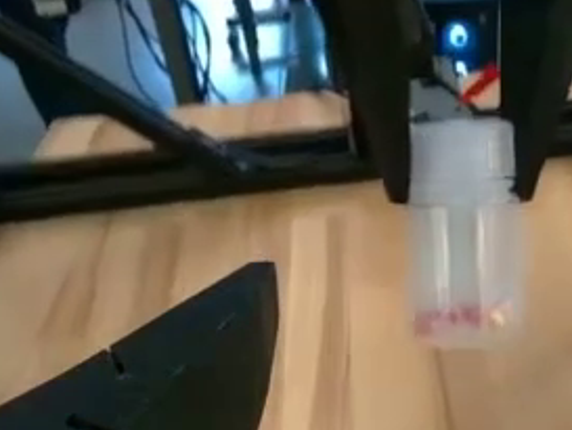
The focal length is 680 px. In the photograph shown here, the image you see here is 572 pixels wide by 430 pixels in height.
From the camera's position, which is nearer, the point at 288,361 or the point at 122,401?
the point at 122,401

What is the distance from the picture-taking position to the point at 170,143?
0.59 m

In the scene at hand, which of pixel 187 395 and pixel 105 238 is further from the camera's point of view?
pixel 105 238

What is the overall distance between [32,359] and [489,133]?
0.41 m

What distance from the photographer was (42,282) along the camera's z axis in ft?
1.87

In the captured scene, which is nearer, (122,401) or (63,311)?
(122,401)

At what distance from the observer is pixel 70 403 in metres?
0.07

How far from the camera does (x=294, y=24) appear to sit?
2855 millimetres

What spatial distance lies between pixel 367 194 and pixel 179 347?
515 mm

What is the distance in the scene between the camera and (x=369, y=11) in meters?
0.17

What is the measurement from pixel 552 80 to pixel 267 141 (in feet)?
1.54

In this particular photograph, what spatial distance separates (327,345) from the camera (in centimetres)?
45.4

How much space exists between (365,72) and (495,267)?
6.3 cm

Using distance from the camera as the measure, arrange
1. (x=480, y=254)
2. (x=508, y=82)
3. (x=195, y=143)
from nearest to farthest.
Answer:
(x=480, y=254), (x=508, y=82), (x=195, y=143)

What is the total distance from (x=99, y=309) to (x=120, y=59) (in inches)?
56.84

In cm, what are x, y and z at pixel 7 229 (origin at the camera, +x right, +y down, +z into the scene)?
(-23.5, 1.1, 64.2)

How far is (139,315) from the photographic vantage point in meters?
0.52

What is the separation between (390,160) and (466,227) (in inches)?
1.10

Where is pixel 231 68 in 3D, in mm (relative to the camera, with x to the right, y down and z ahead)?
(-200, -574, 2711)

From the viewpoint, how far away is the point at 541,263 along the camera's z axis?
474mm

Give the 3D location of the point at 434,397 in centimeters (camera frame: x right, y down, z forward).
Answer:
(9.0, 10.9, 40.4)

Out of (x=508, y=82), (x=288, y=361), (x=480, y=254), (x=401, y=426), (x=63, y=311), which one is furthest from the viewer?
(x=63, y=311)

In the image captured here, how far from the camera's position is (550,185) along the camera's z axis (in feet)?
1.79
